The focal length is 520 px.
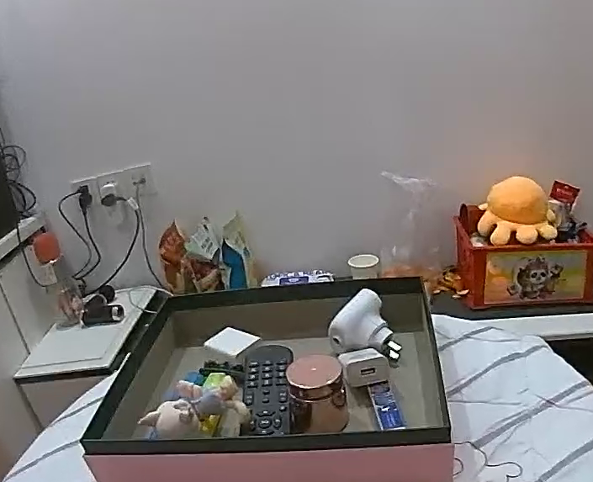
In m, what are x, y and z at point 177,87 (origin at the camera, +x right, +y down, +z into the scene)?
(-0.303, -0.406, 1.277)

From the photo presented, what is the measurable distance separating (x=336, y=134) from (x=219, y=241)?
1.360ft

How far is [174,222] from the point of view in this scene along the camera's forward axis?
1.402m

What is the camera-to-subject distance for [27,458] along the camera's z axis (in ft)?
1.421

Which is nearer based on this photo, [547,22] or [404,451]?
[404,451]

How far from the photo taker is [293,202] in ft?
4.441

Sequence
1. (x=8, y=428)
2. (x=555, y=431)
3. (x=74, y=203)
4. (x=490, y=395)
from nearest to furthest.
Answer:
(x=555, y=431)
(x=490, y=395)
(x=8, y=428)
(x=74, y=203)

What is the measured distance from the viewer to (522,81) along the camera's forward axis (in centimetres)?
118.3

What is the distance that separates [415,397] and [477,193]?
97.2 cm

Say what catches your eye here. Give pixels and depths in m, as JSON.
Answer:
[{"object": "pink tray", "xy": [267, 470], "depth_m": 0.340}, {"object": "remote", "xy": [267, 394], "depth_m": 0.430}]

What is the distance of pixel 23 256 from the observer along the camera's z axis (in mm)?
1299

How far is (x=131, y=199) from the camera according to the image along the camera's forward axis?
1369 mm

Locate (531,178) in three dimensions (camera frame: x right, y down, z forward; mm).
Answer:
(599, -189, 1262)

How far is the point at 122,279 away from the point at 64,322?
0.213m

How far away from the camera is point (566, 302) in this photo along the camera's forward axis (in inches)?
44.54

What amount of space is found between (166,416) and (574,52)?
1.269 meters

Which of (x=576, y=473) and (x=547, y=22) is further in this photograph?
(x=547, y=22)

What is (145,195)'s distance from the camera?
138.4 centimetres
